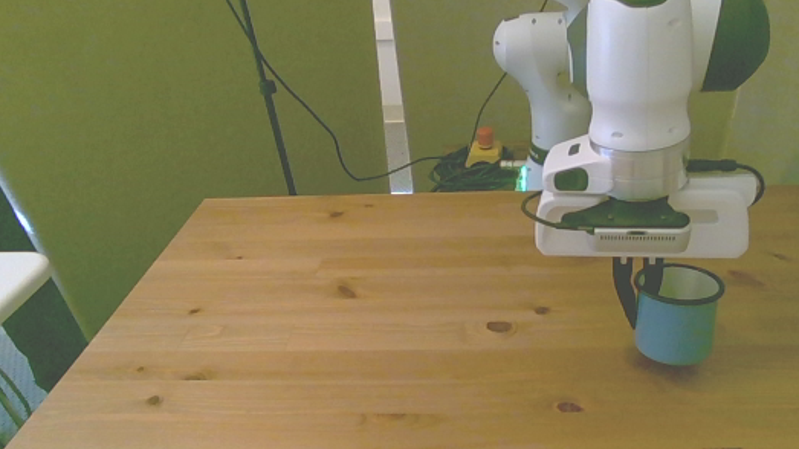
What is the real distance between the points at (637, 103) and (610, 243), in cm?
15.5
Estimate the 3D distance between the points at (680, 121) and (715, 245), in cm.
13.1
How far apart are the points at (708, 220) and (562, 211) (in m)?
0.13
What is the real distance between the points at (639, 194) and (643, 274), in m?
0.11
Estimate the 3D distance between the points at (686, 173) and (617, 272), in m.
0.13
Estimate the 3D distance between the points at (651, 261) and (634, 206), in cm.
7.9
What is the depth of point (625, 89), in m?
0.48
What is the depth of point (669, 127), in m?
0.49
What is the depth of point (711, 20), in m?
0.53
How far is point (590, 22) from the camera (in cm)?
48.4
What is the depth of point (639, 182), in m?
0.52
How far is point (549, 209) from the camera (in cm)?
57.4
